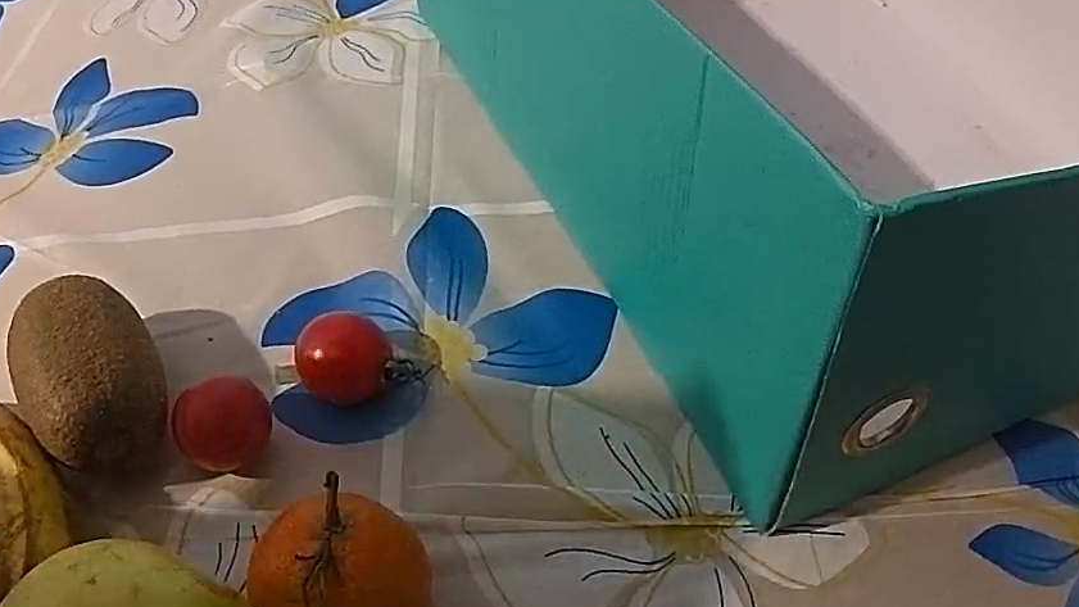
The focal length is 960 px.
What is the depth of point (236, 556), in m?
0.247
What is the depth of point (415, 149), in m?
0.340
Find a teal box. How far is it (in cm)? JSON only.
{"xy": [898, 139], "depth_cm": 32.9}
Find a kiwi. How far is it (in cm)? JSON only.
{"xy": [78, 348], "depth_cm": 24.5}
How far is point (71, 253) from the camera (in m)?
0.323
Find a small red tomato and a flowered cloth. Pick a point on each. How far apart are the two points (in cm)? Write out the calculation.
Small red tomato: at (221, 422), depth ≈ 25.0 cm
Flowered cloth: at (200, 99), depth ≈ 37.1 cm
Difference in the image plane ≈ 14.1 cm
Depth difference = 37.1 − 25.0 = 12.1 cm
Total distance = √(difference in the image plane² + depth difference²) = √(14.1² + 12.1²) = 18.6 cm
